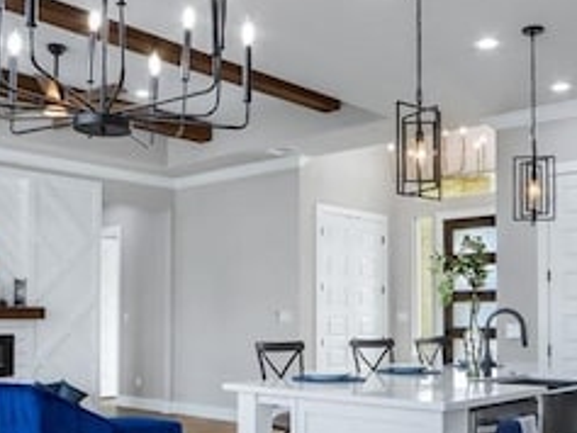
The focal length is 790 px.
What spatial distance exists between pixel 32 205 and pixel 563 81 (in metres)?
5.15

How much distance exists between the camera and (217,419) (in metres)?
8.34

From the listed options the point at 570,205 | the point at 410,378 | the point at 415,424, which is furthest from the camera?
the point at 570,205

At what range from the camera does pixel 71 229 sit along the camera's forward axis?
8.37m

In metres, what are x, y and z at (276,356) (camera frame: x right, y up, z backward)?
(-0.11, -1.45, -8.03)

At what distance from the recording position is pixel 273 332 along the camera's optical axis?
811 cm

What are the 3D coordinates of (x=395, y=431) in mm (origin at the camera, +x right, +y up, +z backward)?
(396, -793, -2816)

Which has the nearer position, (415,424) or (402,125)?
(415,424)

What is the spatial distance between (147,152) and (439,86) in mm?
3911

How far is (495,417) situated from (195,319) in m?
6.23

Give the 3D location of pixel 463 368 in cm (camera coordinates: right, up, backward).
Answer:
(97, -84, -424)

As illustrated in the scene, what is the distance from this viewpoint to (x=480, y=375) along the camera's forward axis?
3637 mm

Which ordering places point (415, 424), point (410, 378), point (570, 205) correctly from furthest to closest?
point (570, 205), point (410, 378), point (415, 424)

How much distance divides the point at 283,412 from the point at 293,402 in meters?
0.55

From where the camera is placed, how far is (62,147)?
8033mm

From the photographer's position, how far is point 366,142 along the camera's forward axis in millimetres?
7489

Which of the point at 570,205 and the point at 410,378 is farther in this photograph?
the point at 570,205

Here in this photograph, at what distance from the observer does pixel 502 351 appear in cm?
651

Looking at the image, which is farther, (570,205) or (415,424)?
(570,205)

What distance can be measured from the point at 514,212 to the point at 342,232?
299 centimetres

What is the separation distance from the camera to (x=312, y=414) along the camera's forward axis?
309 centimetres

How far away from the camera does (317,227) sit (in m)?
8.25

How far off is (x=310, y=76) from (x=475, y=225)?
13.7 feet
